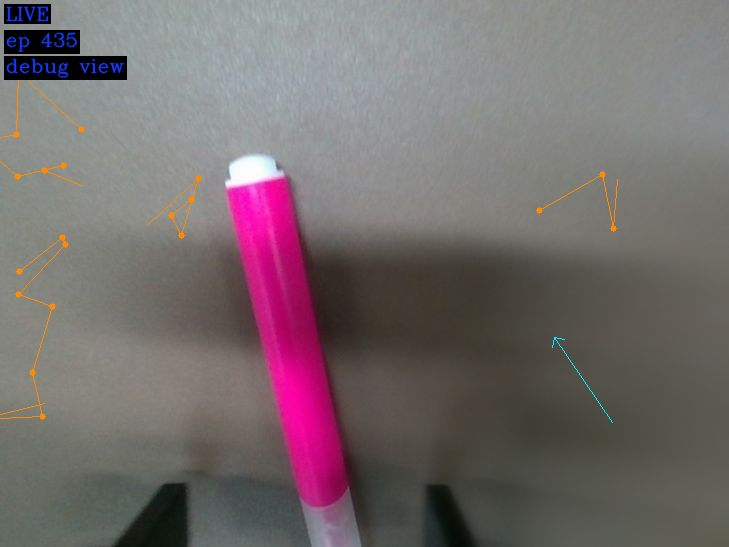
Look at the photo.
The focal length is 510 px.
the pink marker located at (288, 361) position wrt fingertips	Left by 0.3 cm, up by 5.2 cm and back by 2.4 cm
